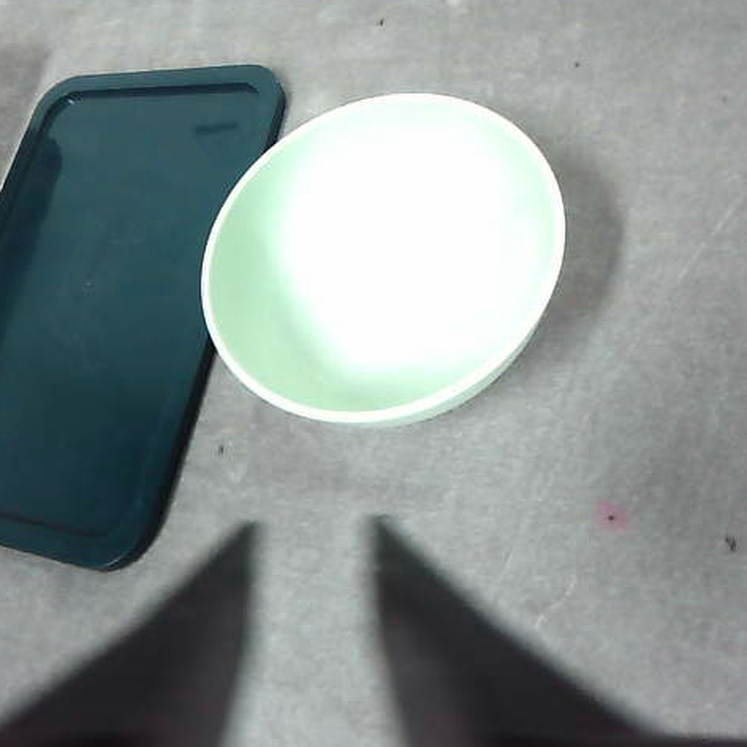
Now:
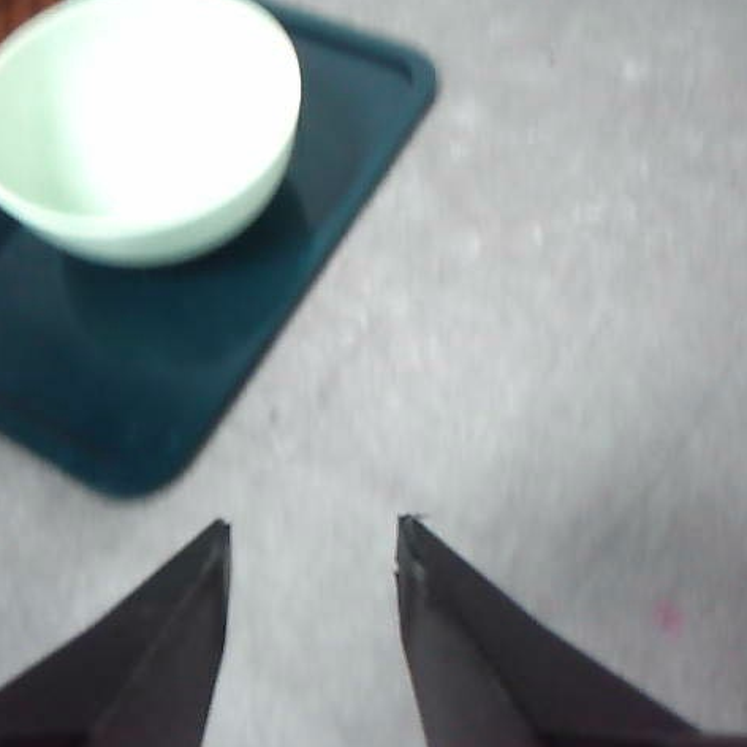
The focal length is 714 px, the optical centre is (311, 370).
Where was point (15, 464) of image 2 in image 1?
[25, 565]
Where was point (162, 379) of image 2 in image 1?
[119, 451]
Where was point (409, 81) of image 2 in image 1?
[256, 96]
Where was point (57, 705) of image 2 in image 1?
on the gripper
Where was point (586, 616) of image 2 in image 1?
[535, 540]
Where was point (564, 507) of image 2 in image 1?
[492, 445]
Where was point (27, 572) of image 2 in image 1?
[58, 653]
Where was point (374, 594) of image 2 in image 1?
[343, 580]
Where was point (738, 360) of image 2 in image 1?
[623, 245]
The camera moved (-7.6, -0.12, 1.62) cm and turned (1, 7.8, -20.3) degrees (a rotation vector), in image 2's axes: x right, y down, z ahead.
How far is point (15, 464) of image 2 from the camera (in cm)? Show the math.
Same point in image 1: (25, 565)
Lens distortion: small
Corrected for the turn = (25, 565) rotated by (-1, -7.8, 20.3) degrees = (-153, 455)
Disparity in x = -153 - 15 = -168 px
Pixels from centre = -153 - 311 = -464 px
Depth = (focal length * move right - pixels from centre * move ahead) / disparity = (714 * (-7.6) - (-464) * 1.62) / (-168) = (-5426.4 - (-751.68)) / (-168) = -4674.72 / (-168) = 27.8 cm
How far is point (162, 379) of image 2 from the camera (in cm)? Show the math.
Same point in image 1: (119, 451)
Lens distortion: small
Corrected for the turn = (119, 451) rotated by (-1, -7.8, 20.3) degrees = (-8, 375)
Disparity in x = -8 - 162 = -170 px
Pixels from centre = -8 - 311 = -319 px
Depth = (focal length * move right - pixels from centre * move ahead) / disparity = (714 * (-7.6) - (-319) * 1.62) / (-170) = (-5426.4 - (-516.78)) / (-170) = -4909.62 / (-170) = 28.9 cm
